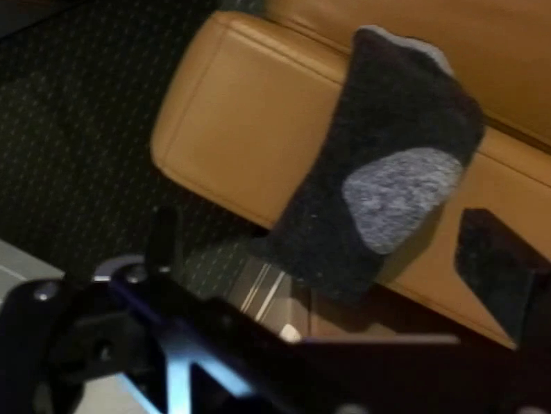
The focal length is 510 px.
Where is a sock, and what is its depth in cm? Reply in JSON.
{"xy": [404, 135], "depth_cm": 24.3}
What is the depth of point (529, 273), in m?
0.125
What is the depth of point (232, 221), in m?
1.086
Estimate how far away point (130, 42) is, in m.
1.034
